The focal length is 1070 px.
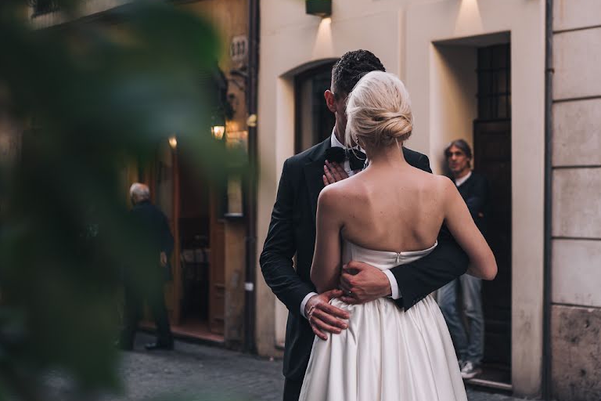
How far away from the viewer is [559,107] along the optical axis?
8618 mm

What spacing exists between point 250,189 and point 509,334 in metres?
9.24

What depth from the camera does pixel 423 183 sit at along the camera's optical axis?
3.30 meters

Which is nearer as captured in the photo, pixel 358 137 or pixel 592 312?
pixel 358 137

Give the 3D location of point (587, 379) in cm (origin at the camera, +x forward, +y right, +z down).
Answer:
(827, 221, 138)

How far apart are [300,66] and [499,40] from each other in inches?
104

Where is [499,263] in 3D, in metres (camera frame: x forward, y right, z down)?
(9.92, 1.84, 0.58)

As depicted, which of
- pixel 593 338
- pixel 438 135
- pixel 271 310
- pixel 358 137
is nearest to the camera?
pixel 358 137

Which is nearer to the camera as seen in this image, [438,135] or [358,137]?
[358,137]

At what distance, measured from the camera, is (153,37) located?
0.62m

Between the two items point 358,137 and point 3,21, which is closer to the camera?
point 3,21

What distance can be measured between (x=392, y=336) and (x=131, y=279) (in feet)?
9.33

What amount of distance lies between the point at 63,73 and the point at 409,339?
292cm

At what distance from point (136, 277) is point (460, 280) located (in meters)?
9.17

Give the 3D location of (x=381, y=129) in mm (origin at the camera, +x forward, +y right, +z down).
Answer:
(3219, 243, -213)

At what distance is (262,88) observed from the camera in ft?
39.2

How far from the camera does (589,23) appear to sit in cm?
838

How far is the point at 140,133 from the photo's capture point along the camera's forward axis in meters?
0.57

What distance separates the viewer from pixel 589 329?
27.3ft

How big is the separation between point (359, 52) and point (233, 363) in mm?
7838

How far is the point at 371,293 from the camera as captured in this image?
3.38 meters

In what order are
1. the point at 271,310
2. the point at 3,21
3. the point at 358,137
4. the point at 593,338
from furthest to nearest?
the point at 271,310 > the point at 593,338 > the point at 358,137 > the point at 3,21

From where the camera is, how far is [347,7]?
1075cm
